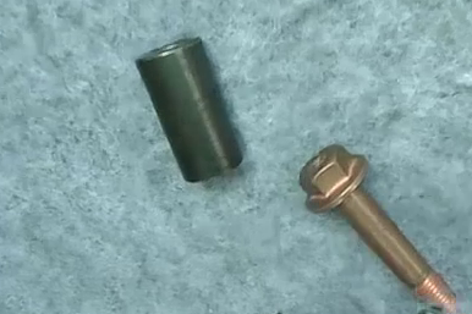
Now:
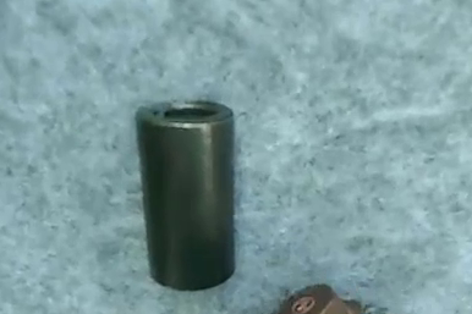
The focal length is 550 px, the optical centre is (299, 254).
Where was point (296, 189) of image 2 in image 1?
[268, 84]
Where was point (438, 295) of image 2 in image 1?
[405, 134]
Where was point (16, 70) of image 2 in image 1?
[58, 62]
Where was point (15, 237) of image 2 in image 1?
[95, 189]
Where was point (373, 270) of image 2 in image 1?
[349, 130]
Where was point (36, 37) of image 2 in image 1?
[63, 34]
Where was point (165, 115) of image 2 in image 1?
[152, 53]
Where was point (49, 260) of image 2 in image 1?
[123, 200]
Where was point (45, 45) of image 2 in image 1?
[70, 38]
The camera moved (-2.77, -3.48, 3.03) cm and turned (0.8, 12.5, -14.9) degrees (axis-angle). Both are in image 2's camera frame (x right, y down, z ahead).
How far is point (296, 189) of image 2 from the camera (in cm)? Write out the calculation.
Same point in image 1: (268, 84)
Lens distortion: small
Corrected for the turn = (268, 84) rotated by (-0.8, -12.5, 14.9) degrees = (192, 70)
Parallax in y = 70 − 189 = -119 px
Pixels from centre = 70 − 254 = -184 px
Depth = (focal length × move down − pixels from centre × move ahead) / parallax = (550 × (-3.48) − (-184) × 3.03) / (-119) = (-1914 − (-557.52)) / (-119) = -1356.48 / (-119) = 11.4 cm
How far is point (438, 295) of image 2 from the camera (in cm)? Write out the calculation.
Same point in image 1: (405, 134)
Lens distortion: small
Corrected for the turn = (405, 134) rotated by (-0.8, -12.5, 14.9) degrees = (310, 160)
Parallax in y = 160 − 295 = -135 px
Pixels from centre = 160 − 254 = -94 px
Depth = (focal length × move down − pixels from centre × move ahead) / parallax = (550 × (-3.48) − (-94) × 3.03) / (-135) = (-1914 − (-284.82)) / (-135) = -1629.18 / (-135) = 12.1 cm
